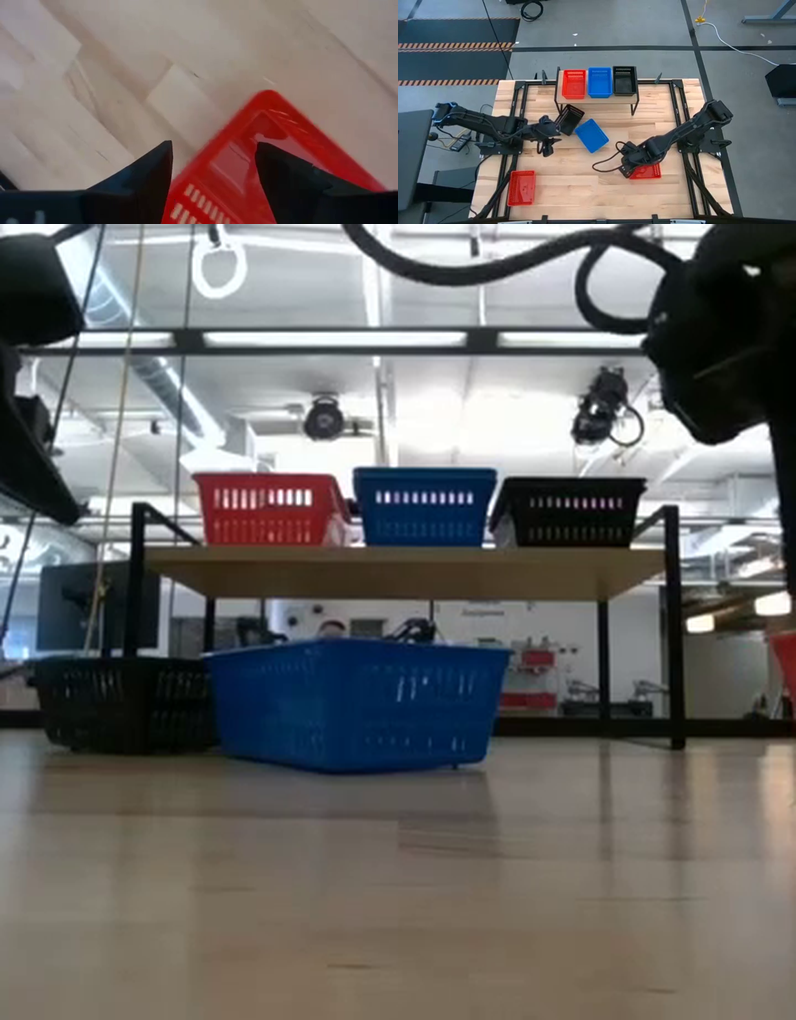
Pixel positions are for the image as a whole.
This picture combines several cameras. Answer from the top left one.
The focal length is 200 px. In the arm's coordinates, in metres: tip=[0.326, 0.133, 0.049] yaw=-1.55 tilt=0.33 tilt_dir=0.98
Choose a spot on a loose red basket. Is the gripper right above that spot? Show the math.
Loose red basket: pixel (242, 163)
Where the gripper would land: (230, 125)
Error right in the image ≈ 0.011 m
Error up in the image ≈ -0.032 m
Image right, in the arm's axes = (cos(yaw), sin(yaw)) = (cos(-1.55), sin(-1.55)) = (0.021, -1.000)
Image up, in the arm's axes = (-sin(yaw), cos(yaw)) = (1.000, 0.021)
Move = error right × image right + error up × image up = 0.011 × (0.021, -1.000) + (-0.032) × (1.000, 0.021) = (-0.032, -0.012) m
Target = tip + move = (0.326, 0.133) + (-0.032, -0.012) = (0.294, 0.121) m
Distance to move = √((-0.032)² + (-0.012)²) = 0.034 m
Lined up (within 0.02 m)? 0.034 ≥ 0.02, so no
